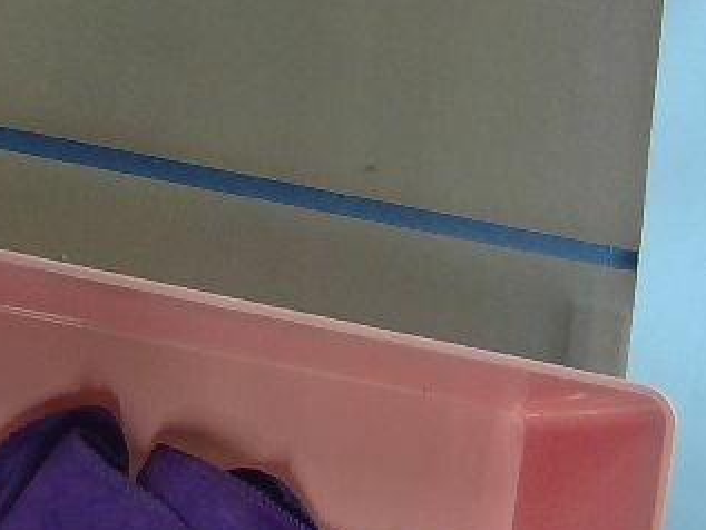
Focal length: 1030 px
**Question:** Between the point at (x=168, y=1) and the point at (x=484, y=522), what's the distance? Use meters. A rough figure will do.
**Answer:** 0.28 m

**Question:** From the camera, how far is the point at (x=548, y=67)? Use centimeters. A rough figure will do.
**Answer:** 53 cm

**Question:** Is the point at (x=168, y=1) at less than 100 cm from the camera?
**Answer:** yes

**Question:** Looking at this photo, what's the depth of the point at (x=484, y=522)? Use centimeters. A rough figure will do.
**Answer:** 48 cm

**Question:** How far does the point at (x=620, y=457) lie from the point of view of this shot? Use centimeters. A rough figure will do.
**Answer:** 43 cm

